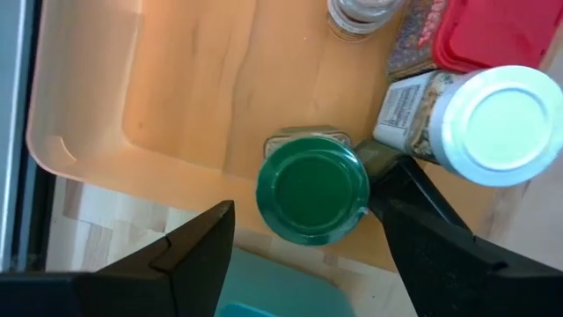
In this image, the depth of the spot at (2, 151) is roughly 8.5 inches.
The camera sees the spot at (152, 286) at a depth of 2.1 inches.
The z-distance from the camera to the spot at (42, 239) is 9.3 inches.
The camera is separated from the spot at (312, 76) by 8.1 inches.
